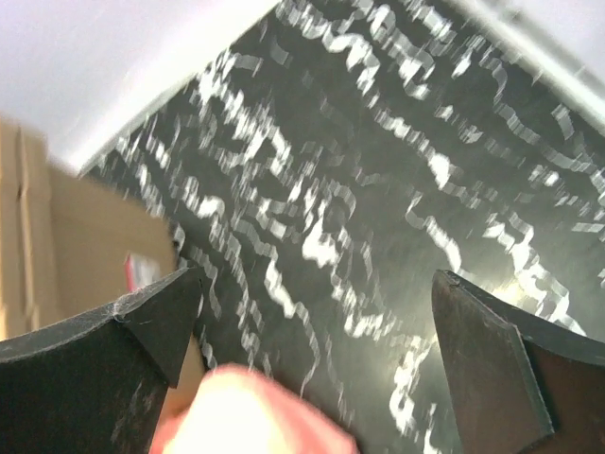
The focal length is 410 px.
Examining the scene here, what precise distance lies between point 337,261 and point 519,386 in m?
0.285

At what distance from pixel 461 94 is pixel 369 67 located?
0.326 feet

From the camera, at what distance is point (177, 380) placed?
0.123 m

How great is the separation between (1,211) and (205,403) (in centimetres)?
18.1

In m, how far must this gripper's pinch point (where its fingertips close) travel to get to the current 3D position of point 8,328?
0.183

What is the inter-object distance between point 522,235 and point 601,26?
0.527 feet

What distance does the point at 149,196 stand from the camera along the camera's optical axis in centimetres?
49.0

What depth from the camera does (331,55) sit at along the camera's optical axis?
0.430m

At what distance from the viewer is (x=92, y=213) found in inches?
13.65

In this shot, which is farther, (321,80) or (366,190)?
(321,80)

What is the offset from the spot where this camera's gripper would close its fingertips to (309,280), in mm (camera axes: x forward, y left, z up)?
(217, -3, -28)

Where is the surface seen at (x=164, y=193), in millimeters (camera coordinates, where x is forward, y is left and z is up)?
(481, 156, 38)

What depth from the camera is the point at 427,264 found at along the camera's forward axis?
1.057ft

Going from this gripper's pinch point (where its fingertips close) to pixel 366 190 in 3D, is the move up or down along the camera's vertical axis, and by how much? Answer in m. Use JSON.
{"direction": "up", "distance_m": 0.052}

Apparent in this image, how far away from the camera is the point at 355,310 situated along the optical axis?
0.338 metres

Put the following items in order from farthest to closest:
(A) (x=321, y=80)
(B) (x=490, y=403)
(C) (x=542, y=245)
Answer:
(A) (x=321, y=80) > (C) (x=542, y=245) > (B) (x=490, y=403)

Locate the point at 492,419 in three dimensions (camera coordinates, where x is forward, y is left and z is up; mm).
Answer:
(88, -43, -43)

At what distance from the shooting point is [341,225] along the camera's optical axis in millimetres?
366

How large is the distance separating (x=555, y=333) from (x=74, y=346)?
3.82 inches

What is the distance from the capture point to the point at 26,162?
0.995 feet

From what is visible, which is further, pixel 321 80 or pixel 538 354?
pixel 321 80

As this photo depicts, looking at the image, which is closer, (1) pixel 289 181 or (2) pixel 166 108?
(1) pixel 289 181

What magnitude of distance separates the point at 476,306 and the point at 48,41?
513 millimetres

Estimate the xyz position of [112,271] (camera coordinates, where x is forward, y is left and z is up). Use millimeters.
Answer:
(331, 147, -35)

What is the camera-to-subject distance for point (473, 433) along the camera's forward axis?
10.2 centimetres

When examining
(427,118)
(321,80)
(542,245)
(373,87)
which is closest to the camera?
(542,245)

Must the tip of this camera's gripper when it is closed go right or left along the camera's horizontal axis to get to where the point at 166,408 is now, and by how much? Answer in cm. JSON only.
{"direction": "left", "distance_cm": 4.1}
